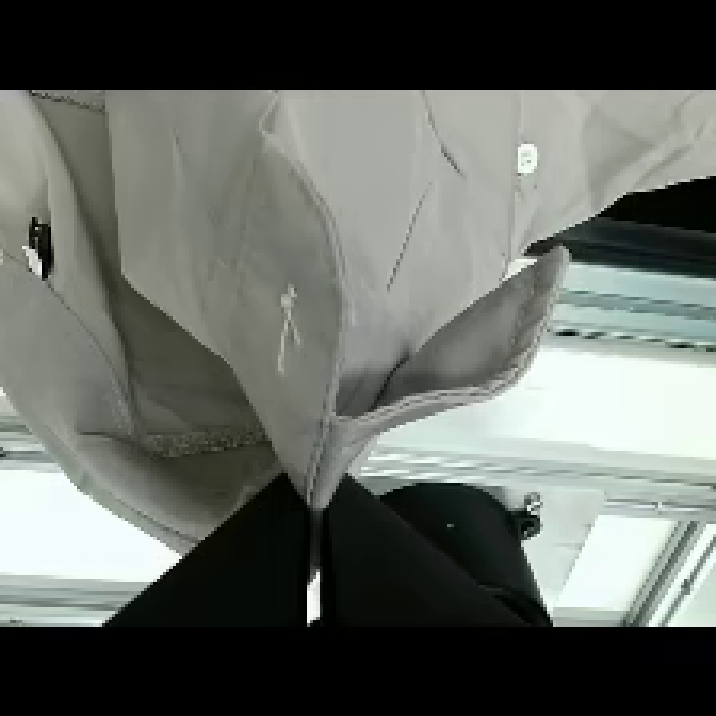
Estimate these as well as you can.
Out of the point at x=541, y=490 and the point at x=669, y=308, closest to the camera is the point at x=669, y=308.
The camera sees the point at x=589, y=490 at a depth of 43.8 centimetres.
The estimated depth of the point at x=551, y=407 from the camera is 39.9 centimetres.
Along the camera's viewing axis, the point at x=682, y=346 is 37.9 centimetres out.
As the crow flies, the point at x=682, y=346 to the point at x=669, y=308 is 2.7 centimetres.
The estimated depth of the point at x=672, y=276 from the camera is 35.5 centimetres.
The point at x=605, y=302 lies at roughly 36.1 centimetres from the camera.
